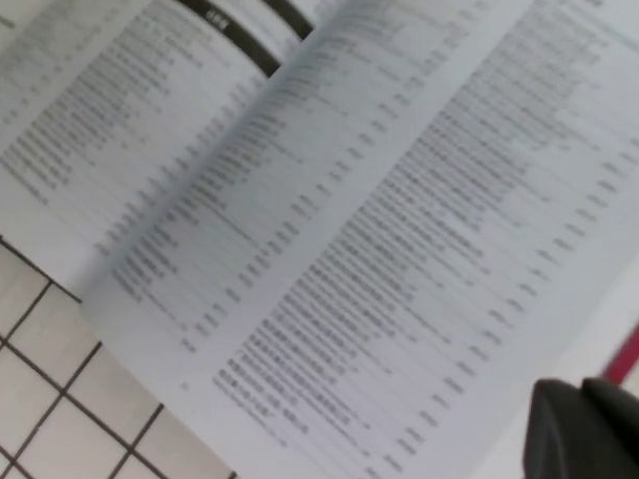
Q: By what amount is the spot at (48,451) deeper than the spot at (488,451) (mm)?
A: around 54 mm
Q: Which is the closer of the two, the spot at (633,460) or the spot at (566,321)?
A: the spot at (633,460)
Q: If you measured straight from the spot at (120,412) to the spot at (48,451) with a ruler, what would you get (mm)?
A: around 39 mm
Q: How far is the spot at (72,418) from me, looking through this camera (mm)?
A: around 310 mm
